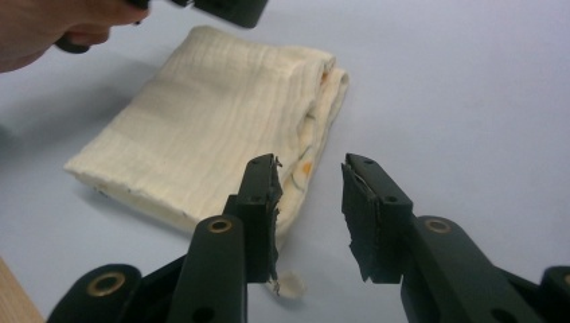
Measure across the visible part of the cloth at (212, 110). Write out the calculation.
Actual size ≈ 14.1 cm
Edges: (168, 224), (241, 39)
Size in pixels = √((241 − 168)² + (224 − 39)²) = 199 px
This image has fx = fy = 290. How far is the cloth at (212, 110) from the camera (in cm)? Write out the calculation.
Distance from the camera = focal length × actual size / size in pixels = 290 × 14.1 / 199 = 20.5 cm
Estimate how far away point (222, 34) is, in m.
0.22
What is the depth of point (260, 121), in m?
0.19
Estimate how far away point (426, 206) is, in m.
0.16
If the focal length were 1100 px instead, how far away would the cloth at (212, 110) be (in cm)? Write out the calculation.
Distance from the camera = focal length × actual size / size in pixels = 1100 × 14.1 / 199 = 77.9 cm
